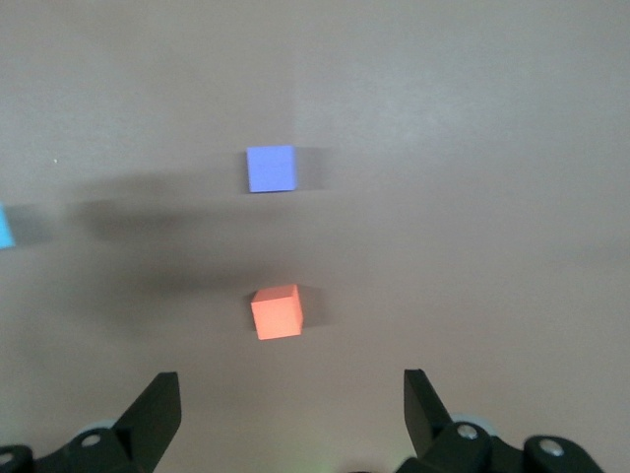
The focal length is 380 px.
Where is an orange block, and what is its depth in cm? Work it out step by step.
Pixel: (277, 312)
Edges: (273, 287), (281, 337)
Apparent size = sqrt((281 - 273)**2 + (337 - 287)**2) = 51 px
True size ~ 7.8 cm
Distance from the camera = focal length * true size / apparent size = 380 * 7.8 / 51 = 58.1 cm
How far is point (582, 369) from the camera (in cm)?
62.3
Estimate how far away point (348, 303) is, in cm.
61.3
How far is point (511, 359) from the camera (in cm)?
62.4
